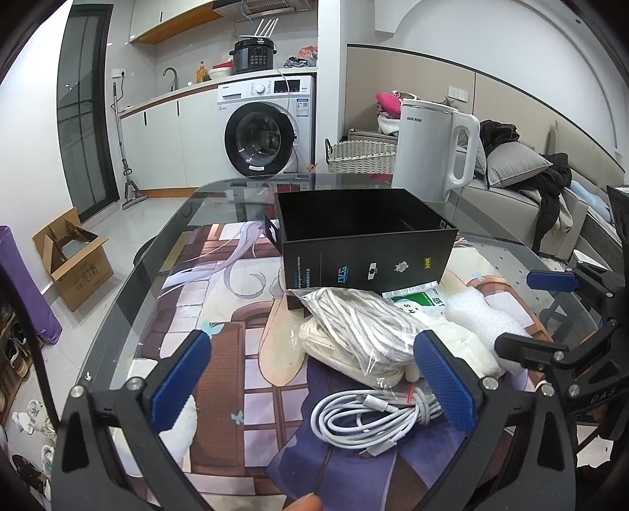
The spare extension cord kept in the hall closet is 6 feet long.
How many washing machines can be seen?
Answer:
One
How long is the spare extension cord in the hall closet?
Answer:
The spare extension cord is 6 feet long.
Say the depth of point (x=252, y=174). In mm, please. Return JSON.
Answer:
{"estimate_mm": 1366}
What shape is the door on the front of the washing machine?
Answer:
The washing machine's door is round.
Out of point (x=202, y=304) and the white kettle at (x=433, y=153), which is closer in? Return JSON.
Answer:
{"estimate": "point (x=202, y=304)"}
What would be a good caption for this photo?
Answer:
A robot gripper's view of a table holding a black box, bundled cables and a white kettle in a home.
